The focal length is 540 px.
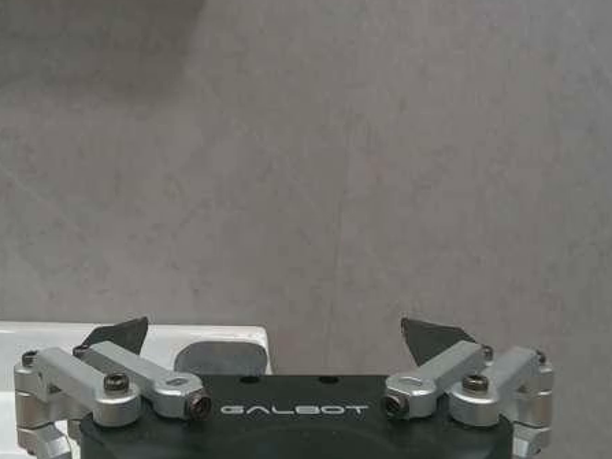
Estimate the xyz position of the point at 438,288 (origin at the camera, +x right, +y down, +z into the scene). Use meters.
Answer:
(0.155, 0.069, 0.652)

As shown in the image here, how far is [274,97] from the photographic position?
0.561m

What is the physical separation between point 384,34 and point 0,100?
0.400 m

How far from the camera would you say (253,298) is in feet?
1.980

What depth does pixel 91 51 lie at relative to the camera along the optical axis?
1.660ft

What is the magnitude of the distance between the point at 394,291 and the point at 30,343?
0.406 meters

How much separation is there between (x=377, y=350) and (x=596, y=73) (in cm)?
40.6

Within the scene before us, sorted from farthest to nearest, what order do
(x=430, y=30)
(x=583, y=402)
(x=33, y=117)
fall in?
(x=583, y=402), (x=430, y=30), (x=33, y=117)

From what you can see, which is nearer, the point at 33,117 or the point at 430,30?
the point at 33,117

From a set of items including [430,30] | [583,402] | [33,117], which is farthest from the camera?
[583,402]

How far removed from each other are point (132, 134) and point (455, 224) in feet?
1.238

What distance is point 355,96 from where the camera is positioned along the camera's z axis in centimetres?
58.0

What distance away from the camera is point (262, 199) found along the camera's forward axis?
1.909ft

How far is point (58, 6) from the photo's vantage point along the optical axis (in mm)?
488

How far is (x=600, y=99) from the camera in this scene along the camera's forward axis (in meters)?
0.641

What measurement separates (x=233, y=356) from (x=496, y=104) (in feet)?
1.308

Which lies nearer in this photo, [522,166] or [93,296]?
[93,296]

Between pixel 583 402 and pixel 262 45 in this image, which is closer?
pixel 262 45

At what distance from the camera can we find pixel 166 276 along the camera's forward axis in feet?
1.883

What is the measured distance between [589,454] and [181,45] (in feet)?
2.400

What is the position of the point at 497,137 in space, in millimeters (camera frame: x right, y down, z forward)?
(215, -105, 624)

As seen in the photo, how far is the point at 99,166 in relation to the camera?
53.2 cm

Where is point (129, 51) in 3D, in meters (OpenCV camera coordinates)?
(-0.179, -0.181, 0.516)
